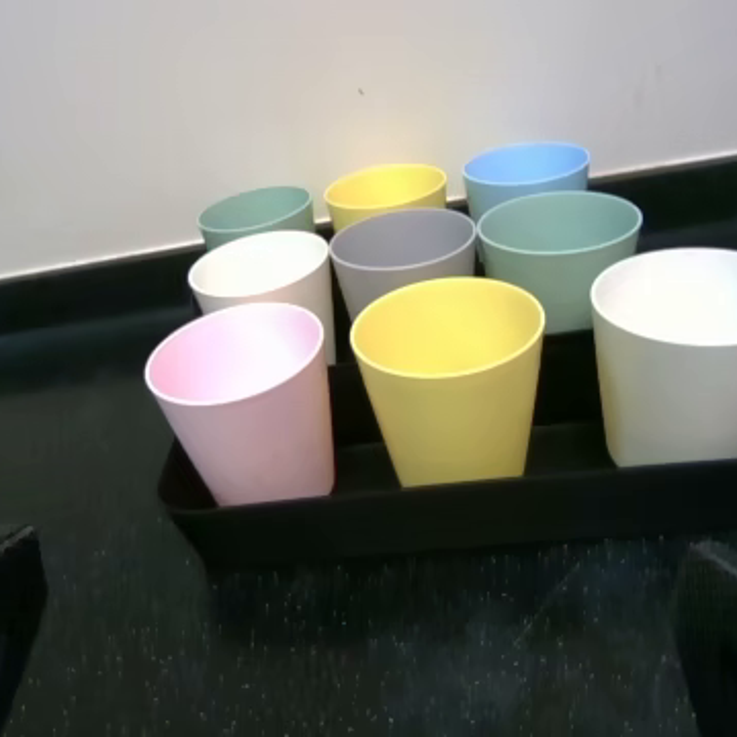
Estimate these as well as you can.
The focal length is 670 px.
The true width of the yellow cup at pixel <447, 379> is 6.7 centimeters.
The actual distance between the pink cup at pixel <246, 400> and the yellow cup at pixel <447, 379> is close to 7.5 centimeters.
